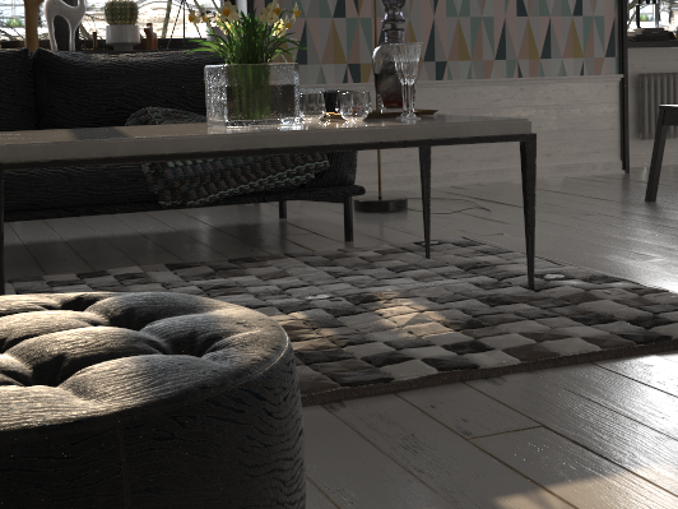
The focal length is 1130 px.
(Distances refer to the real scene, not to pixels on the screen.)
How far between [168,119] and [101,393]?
3.23m

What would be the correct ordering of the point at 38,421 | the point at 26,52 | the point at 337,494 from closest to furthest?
1. the point at 38,421
2. the point at 337,494
3. the point at 26,52

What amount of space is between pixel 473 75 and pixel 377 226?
6.11 feet

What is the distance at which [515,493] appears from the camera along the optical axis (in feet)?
5.80

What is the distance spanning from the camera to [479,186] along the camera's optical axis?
20.3 feet

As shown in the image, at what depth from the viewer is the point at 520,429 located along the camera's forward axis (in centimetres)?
207

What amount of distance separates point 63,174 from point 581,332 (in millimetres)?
2038

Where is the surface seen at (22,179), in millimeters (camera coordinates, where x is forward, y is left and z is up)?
(3878, 1069, 258)

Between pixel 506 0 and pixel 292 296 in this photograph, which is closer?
pixel 292 296

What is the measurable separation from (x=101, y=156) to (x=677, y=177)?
14.4ft

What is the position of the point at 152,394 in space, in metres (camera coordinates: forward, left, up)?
(1.15, 0.18, -0.14)

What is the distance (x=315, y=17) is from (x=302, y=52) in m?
0.20

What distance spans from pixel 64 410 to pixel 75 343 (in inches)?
8.5

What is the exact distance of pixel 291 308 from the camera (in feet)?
10.2

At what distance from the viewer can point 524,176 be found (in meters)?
3.15

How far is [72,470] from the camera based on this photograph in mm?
1075

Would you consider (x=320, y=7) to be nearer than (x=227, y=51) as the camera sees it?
No

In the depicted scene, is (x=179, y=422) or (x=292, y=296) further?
(x=292, y=296)

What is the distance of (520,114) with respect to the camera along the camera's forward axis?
21.1 feet

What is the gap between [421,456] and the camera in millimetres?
1948

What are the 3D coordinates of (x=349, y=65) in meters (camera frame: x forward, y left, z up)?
(6.03, -0.06, 1.02)

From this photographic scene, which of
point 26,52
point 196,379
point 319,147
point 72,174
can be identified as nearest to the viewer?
point 196,379

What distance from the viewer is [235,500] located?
1.20 metres
